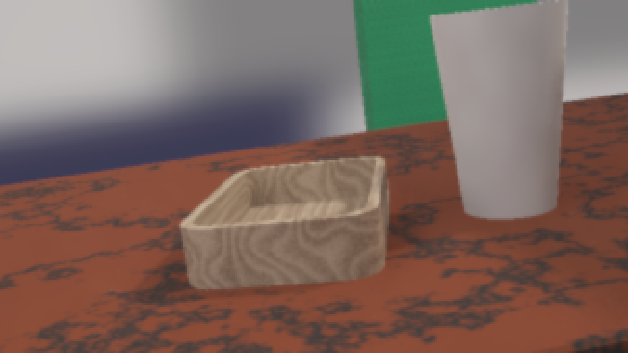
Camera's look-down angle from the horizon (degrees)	11 deg
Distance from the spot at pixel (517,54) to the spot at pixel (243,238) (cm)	17.1 centimeters
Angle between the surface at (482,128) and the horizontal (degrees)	84 deg
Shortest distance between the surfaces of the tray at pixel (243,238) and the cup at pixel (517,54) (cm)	4.1 centimeters
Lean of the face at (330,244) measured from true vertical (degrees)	0 deg
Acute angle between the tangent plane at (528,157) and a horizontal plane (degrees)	84 deg
